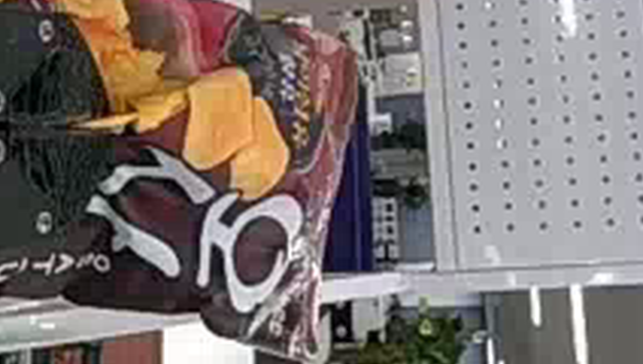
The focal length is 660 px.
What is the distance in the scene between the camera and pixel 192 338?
4.708 ft

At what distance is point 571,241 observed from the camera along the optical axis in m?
0.503

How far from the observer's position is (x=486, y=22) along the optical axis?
0.519 meters

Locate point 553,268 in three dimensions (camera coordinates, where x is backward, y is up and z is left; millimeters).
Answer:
(-502, -65, -175)

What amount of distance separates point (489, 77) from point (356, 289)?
19.8 centimetres

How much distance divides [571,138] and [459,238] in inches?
4.62

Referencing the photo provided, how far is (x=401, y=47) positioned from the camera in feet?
33.025

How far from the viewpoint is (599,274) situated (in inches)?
19.65

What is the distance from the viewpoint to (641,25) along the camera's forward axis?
508 mm

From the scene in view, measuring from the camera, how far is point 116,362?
1.887 metres

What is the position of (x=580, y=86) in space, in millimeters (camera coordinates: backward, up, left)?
(-509, 75, -204)

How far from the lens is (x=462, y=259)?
1.674 ft

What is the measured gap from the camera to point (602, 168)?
1.654 ft

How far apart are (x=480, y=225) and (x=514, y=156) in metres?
0.060

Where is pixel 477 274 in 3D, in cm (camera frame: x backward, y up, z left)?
(-50.7, -6.9, -11.9)
